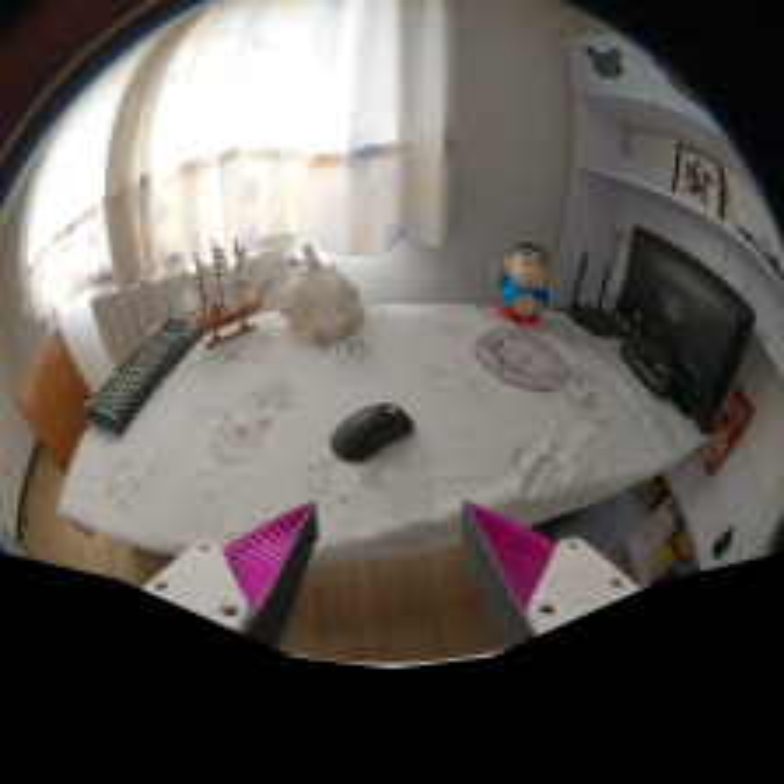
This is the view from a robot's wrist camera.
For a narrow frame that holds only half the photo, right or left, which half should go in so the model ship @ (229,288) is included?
Left

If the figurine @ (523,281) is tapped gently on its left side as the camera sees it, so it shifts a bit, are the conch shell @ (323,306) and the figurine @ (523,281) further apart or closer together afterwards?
Further apart

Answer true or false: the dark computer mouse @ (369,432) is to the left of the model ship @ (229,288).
False

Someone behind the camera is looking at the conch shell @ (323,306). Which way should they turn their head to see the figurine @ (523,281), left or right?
Right

